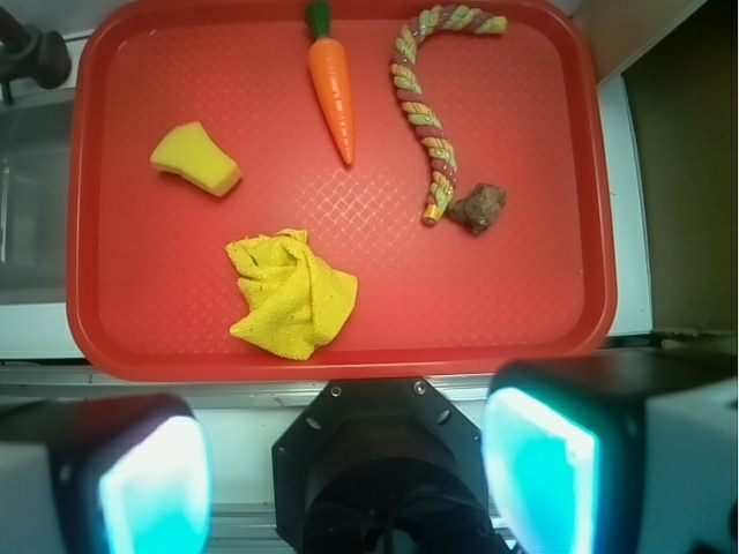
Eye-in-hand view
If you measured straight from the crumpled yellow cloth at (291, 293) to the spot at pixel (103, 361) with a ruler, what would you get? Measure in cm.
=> 14.9 centimetres
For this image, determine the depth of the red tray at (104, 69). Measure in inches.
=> 11.1 inches
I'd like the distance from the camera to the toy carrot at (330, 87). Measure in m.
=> 0.274 metres
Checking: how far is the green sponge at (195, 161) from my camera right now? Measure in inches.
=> 10.1 inches
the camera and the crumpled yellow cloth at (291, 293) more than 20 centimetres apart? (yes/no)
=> Yes
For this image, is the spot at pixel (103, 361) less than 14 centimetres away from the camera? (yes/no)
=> No
